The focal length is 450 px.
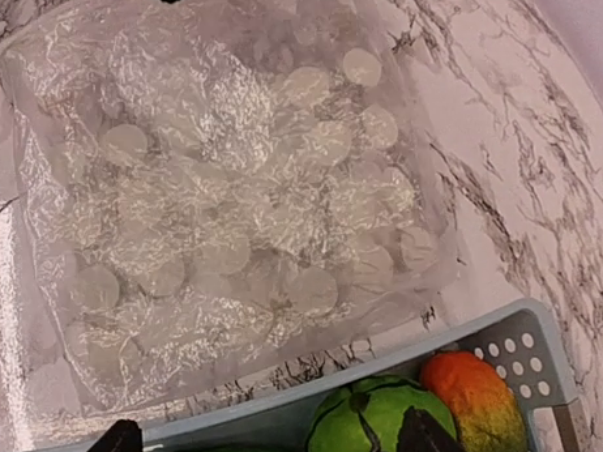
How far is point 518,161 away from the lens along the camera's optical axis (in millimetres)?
365

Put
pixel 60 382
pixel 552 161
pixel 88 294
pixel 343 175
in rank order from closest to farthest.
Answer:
pixel 60 382
pixel 88 294
pixel 343 175
pixel 552 161

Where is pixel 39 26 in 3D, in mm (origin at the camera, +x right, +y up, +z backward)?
(-226, 175, -320)

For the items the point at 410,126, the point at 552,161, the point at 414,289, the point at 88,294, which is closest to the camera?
the point at 88,294

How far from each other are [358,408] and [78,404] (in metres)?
0.160

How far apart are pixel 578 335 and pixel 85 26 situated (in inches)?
19.13

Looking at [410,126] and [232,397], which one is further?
[410,126]

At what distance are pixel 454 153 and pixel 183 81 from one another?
0.223 metres

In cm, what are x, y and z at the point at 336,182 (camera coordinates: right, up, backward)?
(2.5, 3.1, -31.7)

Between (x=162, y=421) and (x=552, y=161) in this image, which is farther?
(x=552, y=161)

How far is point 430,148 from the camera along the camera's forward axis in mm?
347

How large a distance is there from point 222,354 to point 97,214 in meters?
0.121

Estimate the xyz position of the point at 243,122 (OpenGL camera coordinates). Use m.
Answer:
(-0.042, 0.075, -0.320)

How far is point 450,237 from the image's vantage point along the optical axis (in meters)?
0.320

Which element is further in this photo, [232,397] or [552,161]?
[552,161]

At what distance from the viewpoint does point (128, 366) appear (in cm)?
24.2

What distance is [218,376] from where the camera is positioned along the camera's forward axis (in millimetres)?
252

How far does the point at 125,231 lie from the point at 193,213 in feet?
0.150

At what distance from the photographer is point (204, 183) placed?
29.6 centimetres

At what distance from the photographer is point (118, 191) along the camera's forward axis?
281 millimetres

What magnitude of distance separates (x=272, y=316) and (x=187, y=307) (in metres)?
0.052

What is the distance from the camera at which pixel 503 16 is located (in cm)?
45.0

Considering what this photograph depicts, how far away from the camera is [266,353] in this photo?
0.263 meters
